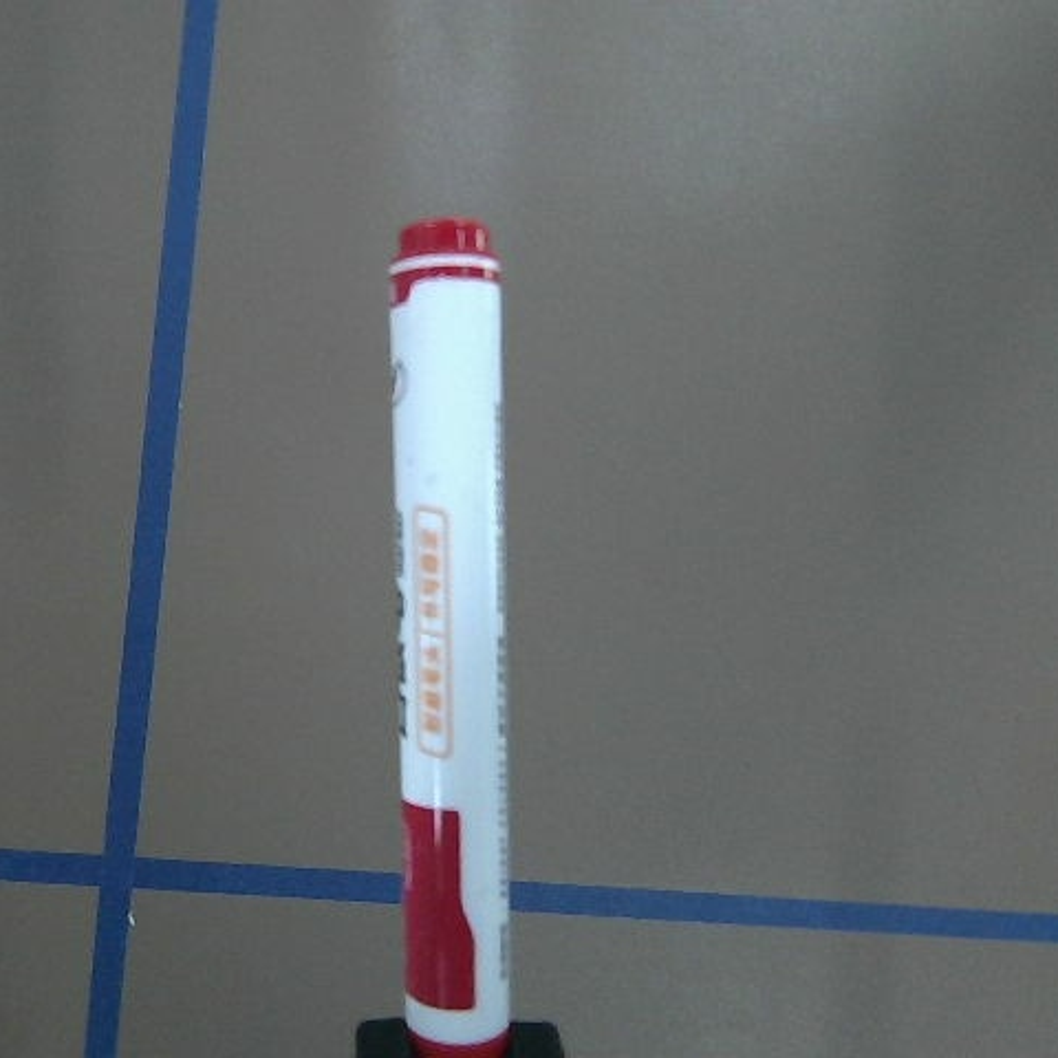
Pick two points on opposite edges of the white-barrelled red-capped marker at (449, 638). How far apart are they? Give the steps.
Real span ≈ 1.3 cm
Edges: (402, 639), (503, 637)
Span in the image = √((503 - 402)² + (639 - 637)²) = 101 px
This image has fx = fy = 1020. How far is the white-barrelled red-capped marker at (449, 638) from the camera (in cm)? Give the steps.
Depth = focal length · real span / span in the image = 1020 · 1.3 / 101 = 13.1 cm
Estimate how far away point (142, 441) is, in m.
0.32
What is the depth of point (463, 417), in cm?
12.5
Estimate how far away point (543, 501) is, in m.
0.34
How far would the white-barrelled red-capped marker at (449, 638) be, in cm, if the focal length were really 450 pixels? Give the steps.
Depth = focal length · real span / span in the image = 450 · 1.3 / 101 = 5.8 cm
